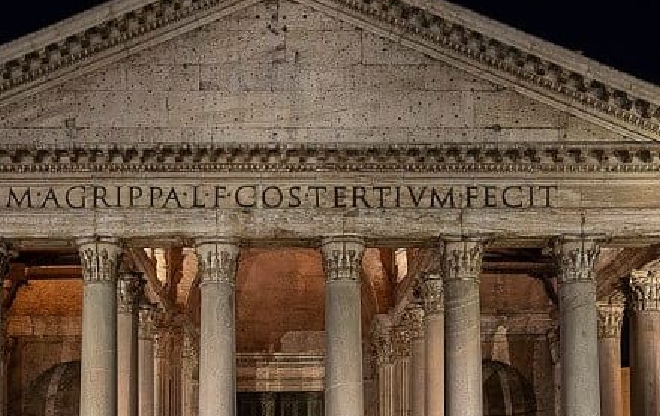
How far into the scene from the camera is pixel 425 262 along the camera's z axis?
32145 millimetres

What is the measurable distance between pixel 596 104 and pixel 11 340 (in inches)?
706

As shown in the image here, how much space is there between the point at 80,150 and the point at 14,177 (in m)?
1.55

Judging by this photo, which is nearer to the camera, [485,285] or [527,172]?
[527,172]

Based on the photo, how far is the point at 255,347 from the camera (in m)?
40.5

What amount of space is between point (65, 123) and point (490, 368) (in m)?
15.6

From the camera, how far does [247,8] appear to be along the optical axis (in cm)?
2892

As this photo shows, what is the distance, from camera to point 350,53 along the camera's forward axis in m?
28.8

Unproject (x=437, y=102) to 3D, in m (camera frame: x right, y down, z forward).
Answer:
(2.18, -2.13, 28.62)

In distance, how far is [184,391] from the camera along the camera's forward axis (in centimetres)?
3931

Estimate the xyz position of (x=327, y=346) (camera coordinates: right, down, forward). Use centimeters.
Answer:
(-6, 281, 2832)

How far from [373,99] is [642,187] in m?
5.73

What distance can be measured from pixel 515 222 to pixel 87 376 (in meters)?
9.15

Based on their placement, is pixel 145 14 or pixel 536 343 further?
pixel 536 343

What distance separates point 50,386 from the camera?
38.5 metres

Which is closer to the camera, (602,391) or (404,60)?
(404,60)

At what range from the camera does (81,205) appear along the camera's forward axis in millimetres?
28195

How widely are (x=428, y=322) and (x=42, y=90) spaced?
10314 millimetres

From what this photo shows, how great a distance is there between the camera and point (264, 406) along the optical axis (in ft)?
133

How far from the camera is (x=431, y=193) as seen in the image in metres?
28.4

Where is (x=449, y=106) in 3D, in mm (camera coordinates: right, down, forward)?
(2422, -2039, 28605)
